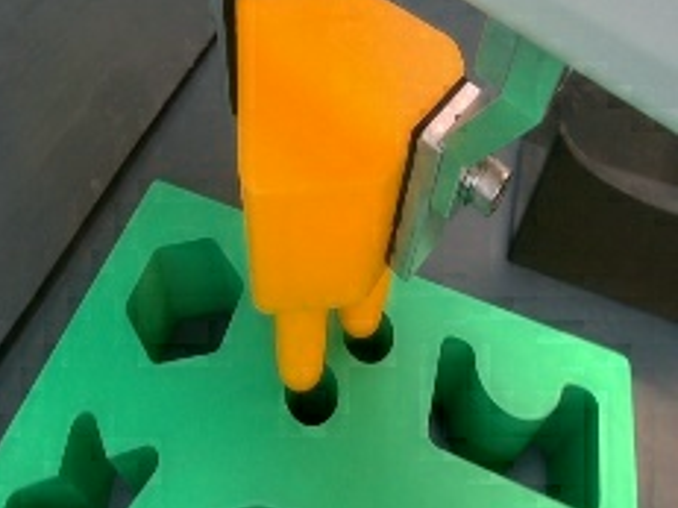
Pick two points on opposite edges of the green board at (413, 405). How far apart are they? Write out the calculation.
Physical size: about 24.2 cm
Edge pixels: (24, 405), (629, 405)
Size in pixels = 629 - 24 = 605 px
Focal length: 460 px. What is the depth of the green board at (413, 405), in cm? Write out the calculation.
Depth = focal length * physical size / size in pixels = 460 * 24.2 / 605 = 18.4 cm
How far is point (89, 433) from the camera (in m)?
0.192
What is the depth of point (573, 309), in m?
0.257
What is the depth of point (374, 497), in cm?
16.6
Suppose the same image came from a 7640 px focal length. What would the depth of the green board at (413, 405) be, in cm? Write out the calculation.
Depth = focal length * physical size / size in pixels = 7640 * 24.2 / 605 = 305.6 cm
